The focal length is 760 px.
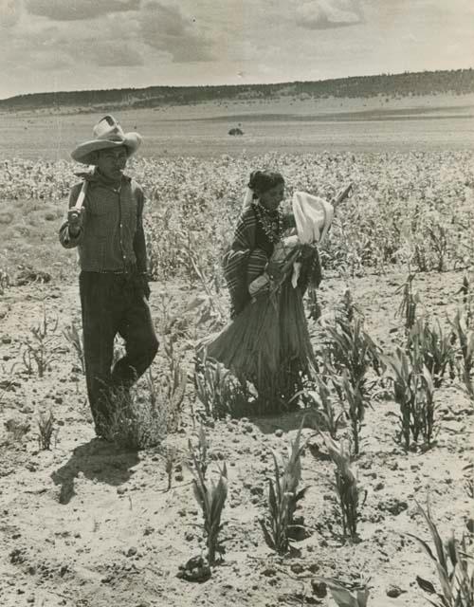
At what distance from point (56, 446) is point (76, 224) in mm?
1212

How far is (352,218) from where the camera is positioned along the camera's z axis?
26.5 feet

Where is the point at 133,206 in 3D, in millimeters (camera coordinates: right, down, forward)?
(-527, -493, 3877)

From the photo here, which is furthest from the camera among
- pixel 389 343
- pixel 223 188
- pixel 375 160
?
pixel 375 160

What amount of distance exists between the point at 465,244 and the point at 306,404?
11.0ft

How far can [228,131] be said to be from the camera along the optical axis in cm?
3816

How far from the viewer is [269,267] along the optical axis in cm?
406

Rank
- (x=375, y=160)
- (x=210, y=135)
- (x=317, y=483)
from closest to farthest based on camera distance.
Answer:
1. (x=317, y=483)
2. (x=375, y=160)
3. (x=210, y=135)

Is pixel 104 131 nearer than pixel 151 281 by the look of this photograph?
Yes

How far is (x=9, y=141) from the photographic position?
35000 mm

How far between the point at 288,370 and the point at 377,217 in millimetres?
4313

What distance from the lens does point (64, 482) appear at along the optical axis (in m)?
3.57

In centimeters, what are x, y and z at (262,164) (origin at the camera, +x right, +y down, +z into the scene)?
(43, -240, 1322)

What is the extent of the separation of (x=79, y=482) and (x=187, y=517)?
25.5 inches

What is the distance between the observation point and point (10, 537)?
313 centimetres

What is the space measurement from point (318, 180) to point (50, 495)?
674 centimetres

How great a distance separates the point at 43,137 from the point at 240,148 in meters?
14.6

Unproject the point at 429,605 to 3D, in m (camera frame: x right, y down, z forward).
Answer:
(0.65, 1.01, 2.56)

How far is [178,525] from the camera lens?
314cm

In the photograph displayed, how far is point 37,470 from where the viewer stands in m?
3.73

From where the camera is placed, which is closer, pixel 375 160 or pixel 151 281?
pixel 151 281

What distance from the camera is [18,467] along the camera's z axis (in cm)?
376

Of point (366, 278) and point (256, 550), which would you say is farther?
point (366, 278)
